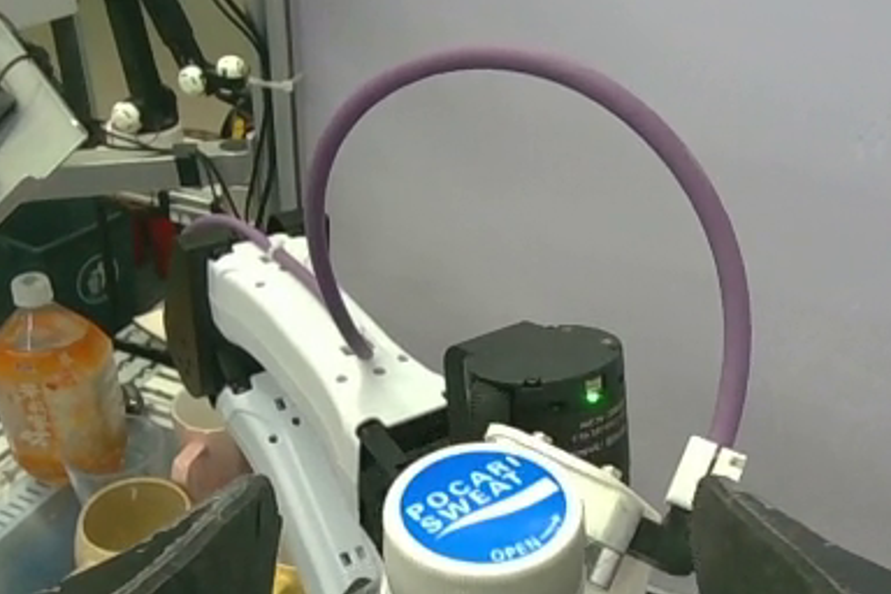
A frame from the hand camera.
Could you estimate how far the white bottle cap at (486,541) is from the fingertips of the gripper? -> 2.5 centimetres
